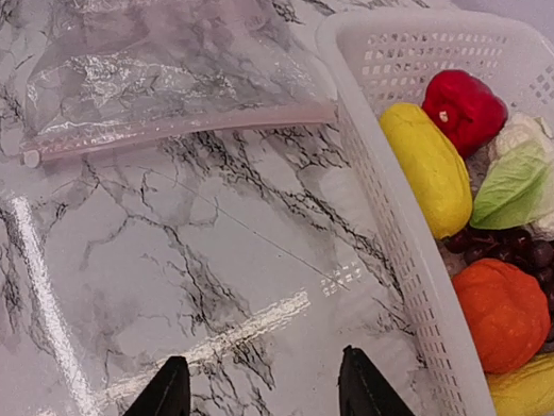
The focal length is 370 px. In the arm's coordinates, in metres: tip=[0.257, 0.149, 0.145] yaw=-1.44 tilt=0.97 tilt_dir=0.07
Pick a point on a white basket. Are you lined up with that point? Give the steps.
White basket: at (383, 55)
Going straight down, the gripper lands at: (239, 374)
Gap right in the image ≈ 0.104 m
Gap up in the image ≈ 0.213 m
Image right, in the arm's axes = (cos(yaw), sin(yaw)) = (cos(-1.44), sin(-1.44)) = (0.130, -0.991)
Image up, in the arm's axes = (-sin(yaw), cos(yaw)) = (0.991, 0.130)
Move = gap right × image right + gap up × image up = 0.104 × (0.130, -0.991) + 0.213 × (0.991, 0.130) = (0.225, -0.075) m
Goal = tip + move = (0.257, 0.149) + (0.225, -0.075) = (0.482, 0.074) m
Distance to move = √(0.225² + (-0.075)²) = 0.237 m
Lined up (within 0.02 m)? 0.237 ≥ 0.02, so no
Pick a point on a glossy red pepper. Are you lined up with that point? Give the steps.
Glossy red pepper: at (460, 103)
Going straight down, the gripper lands at: (239, 374)
Gap right in the image ≈ 0.167 m
Gap up in the image ≈ 0.179 m
Image right, in the arm's axes = (cos(yaw), sin(yaw)) = (cos(-1.44), sin(-1.44)) = (0.130, -0.991)
Image up, in the arm's axes = (-sin(yaw), cos(yaw)) = (0.991, 0.130)
Move = gap right × image right + gap up × image up = 0.167 × (0.130, -0.991) + 0.179 × (0.991, 0.130) = (0.199, -0.142) m
Goal = tip + move = (0.257, 0.149) + (0.199, -0.142) = (0.456, 0.007) m
Distance to move = √(0.199² + (-0.142)²) = 0.244 m
Lined up (within 0.02 m)? 0.244 ≥ 0.02, so no
